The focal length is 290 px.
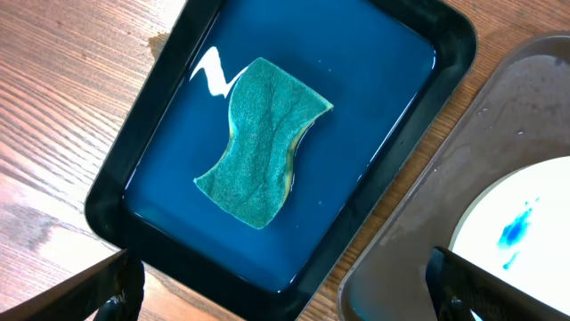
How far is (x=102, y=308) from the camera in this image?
81mm

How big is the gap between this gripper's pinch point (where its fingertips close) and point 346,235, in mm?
146

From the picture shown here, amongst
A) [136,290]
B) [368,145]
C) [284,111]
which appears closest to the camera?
[136,290]

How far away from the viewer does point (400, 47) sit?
0.228 metres

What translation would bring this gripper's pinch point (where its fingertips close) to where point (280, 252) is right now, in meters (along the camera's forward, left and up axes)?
(0.162, 0.003, -0.048)

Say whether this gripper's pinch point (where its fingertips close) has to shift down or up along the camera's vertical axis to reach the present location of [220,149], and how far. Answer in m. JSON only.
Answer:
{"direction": "up", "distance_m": 0.044}

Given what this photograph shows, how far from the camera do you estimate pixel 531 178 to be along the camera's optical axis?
0.784 ft

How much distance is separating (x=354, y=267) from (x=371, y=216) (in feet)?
0.151

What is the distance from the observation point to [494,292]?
6.6cm

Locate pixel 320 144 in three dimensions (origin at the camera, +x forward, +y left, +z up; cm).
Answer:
(24.3, -2.9, 1.5)

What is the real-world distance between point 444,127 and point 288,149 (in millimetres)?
134

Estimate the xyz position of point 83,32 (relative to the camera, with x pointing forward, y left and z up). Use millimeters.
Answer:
(235, 167, 106)

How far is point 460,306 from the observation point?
0.261ft

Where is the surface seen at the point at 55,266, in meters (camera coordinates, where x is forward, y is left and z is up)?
(0.267, 0.215, -0.098)

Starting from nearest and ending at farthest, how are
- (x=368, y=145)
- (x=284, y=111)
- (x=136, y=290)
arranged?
(x=136, y=290)
(x=284, y=111)
(x=368, y=145)

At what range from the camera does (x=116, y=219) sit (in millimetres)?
242

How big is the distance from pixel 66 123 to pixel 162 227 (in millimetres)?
122

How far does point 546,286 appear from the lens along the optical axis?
254mm

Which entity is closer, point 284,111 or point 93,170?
point 284,111

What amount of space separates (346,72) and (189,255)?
20.7 centimetres

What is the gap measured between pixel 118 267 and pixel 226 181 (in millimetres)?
139

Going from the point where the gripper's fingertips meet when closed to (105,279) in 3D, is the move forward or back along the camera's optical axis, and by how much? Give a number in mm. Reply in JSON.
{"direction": "back", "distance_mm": 18}

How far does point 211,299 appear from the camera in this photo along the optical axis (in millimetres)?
228

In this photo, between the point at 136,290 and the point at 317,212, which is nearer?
the point at 136,290

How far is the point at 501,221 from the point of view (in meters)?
0.246

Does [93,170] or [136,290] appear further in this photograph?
[93,170]

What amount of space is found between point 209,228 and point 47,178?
15.1cm
